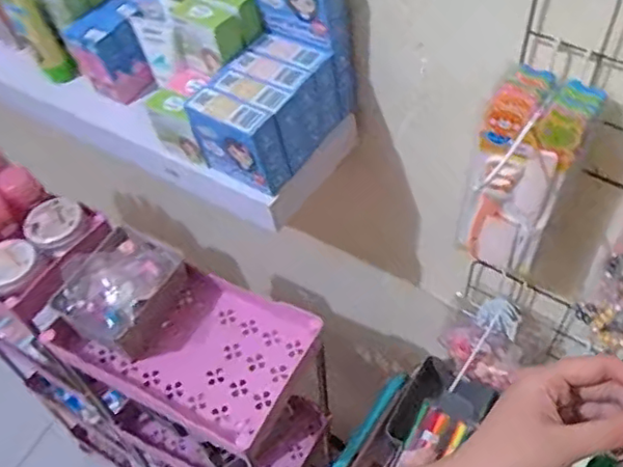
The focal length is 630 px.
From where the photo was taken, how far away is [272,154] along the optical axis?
58.5cm

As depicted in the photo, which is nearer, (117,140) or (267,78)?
(267,78)

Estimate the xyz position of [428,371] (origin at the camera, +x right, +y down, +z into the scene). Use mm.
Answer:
(167, 197, 894)

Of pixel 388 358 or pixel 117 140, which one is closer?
pixel 117 140

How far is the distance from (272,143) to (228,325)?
12.20 inches

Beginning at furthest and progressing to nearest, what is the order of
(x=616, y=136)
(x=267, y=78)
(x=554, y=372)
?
(x=267, y=78) > (x=616, y=136) > (x=554, y=372)

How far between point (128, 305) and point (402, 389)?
390 millimetres

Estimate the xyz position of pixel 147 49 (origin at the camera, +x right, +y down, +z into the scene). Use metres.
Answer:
(-0.163, -0.185, 0.652)

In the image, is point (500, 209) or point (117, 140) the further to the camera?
point (117, 140)

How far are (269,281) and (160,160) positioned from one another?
46.1 centimetres

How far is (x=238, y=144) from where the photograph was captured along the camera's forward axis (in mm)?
567

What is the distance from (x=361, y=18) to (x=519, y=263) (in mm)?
278

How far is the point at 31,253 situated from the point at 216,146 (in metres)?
0.367

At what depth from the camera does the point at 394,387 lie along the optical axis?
0.880 m

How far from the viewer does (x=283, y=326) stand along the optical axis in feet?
2.614

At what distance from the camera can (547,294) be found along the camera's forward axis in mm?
680

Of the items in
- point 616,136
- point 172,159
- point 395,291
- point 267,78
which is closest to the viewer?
point 616,136

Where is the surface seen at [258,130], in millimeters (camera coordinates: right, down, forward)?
(-46, -90, 557)

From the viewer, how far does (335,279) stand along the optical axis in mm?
1049

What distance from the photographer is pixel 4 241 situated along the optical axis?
0.842m

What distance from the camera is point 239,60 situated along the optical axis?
1.975ft

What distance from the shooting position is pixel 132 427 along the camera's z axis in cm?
101.2

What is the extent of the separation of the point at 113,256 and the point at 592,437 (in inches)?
24.38
